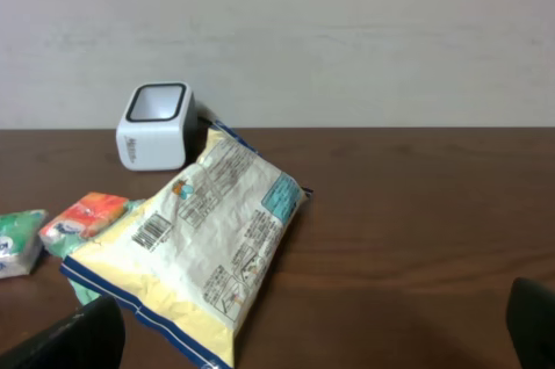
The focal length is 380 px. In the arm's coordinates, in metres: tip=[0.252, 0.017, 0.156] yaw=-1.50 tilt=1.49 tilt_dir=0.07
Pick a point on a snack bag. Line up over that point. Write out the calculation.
Snack bag: at (178, 260)
Spot straight below the gripper: below the image
Error right in the image ≈ -0.089 m
Error up in the image ≈ 0.133 m
Image right, in the arm's axes = (cos(yaw), sin(yaw)) = (cos(-1.50), sin(-1.50)) = (0.071, -0.997)
Image up, in the arm's axes = (-sin(yaw), cos(yaw)) = (0.997, 0.071)
Move = error right * image right + error up * image up = -0.089 * (0.071, -0.997) + 0.133 * (0.997, 0.071) = (0.126, 0.098) m
Target = tip + move = (0.252, 0.017) + (0.126, 0.098) = (0.378, 0.115) m
Length of the move = sqrt(0.126^2 + 0.098^2) = 0.160 m
Already lined up (within 0.02 m)? 0.160 >= 0.02, so no
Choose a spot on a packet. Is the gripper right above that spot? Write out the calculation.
Packet: at (0, 257)
Spot straight below the gripper: below the image
Error right in the image ≈ -0.270 m
Error up in the image ≈ 0.188 m
Image right, in the arm's axes = (cos(yaw), sin(yaw)) = (cos(-1.50), sin(-1.50)) = (0.071, -0.997)
Image up, in the arm's axes = (-sin(yaw), cos(yaw)) = (0.997, 0.071)
Move = error right * image right + error up * image up = -0.270 * (0.071, -0.997) + 0.188 * (0.997, 0.071) = (0.168, 0.283) m
Target = tip + move = (0.252, 0.017) + (0.168, 0.283) = (0.420, 0.300) m
Length of the move = sqrt(0.168^2 + 0.283^2) = 0.329 m
Lined up (within 0.02 m)? 0.329 >= 0.02, so no
